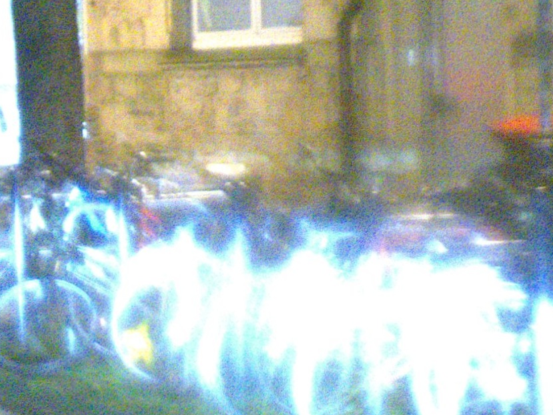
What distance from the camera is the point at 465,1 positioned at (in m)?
18.4

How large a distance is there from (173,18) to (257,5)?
1014 millimetres

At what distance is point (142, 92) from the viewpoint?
2163cm

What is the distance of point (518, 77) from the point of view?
17.5m

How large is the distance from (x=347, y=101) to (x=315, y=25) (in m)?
1.06

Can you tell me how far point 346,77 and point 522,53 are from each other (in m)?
2.08

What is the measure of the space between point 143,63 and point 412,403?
509 inches

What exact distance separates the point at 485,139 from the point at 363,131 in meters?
1.06

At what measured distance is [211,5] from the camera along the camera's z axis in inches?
828

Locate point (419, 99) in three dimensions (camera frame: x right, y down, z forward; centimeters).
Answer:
(116, -86, 1851)

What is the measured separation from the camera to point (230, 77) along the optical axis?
20.3 m

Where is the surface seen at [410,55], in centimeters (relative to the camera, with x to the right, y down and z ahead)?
(108, -122, 1848)

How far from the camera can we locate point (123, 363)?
443 inches

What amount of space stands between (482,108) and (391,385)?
33.1 feet

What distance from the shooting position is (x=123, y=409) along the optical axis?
36.3 ft

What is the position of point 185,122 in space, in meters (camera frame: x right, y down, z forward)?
(-0.84, -0.78, 21.12)

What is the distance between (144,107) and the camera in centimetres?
2143

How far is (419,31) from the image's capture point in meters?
18.5
